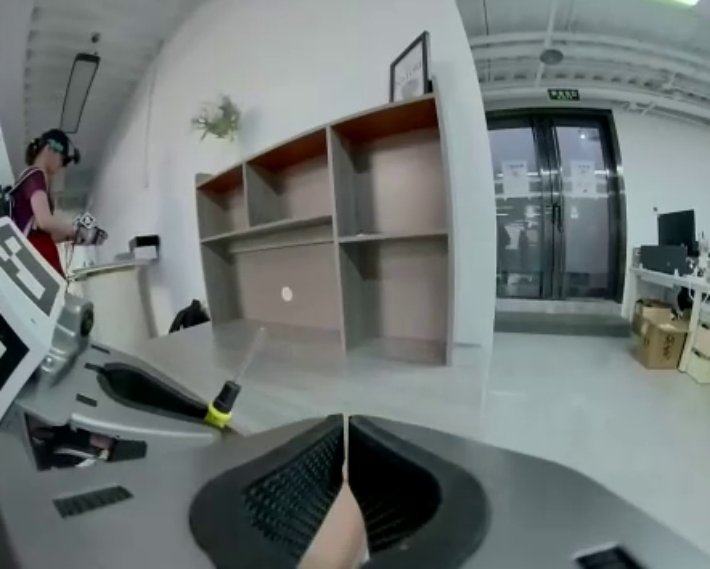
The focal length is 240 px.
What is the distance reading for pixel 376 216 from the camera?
65.9cm

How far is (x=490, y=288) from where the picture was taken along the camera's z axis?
559 mm

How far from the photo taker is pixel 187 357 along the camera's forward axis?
0.584m

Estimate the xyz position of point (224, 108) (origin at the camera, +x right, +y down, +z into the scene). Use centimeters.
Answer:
(-46.1, -64.0, 69.6)

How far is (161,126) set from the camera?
118.8cm

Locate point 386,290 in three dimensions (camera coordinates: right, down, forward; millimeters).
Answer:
(88, 16, 678)

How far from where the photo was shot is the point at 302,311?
83.6 cm

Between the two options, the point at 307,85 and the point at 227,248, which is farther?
the point at 227,248

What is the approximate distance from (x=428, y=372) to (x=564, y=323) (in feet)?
9.893

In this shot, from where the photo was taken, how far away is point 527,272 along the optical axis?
9.041 ft

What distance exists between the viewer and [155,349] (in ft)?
2.093

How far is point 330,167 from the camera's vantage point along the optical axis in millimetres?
551

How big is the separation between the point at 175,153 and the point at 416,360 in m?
1.616

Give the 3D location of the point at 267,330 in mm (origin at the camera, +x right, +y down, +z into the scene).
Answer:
(-310, 162, 816)

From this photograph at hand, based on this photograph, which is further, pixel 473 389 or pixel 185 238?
pixel 185 238

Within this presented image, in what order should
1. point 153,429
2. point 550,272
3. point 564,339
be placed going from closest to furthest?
point 153,429, point 564,339, point 550,272

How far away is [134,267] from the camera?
106.4 centimetres

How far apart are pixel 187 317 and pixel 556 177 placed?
3.901m

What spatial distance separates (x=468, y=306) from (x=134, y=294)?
161.5 centimetres

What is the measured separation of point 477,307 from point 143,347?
1.053m

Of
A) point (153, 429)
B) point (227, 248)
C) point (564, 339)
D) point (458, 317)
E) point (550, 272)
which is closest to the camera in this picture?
point (153, 429)

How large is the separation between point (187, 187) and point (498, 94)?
3.191 meters

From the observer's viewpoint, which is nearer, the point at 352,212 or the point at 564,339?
the point at 352,212
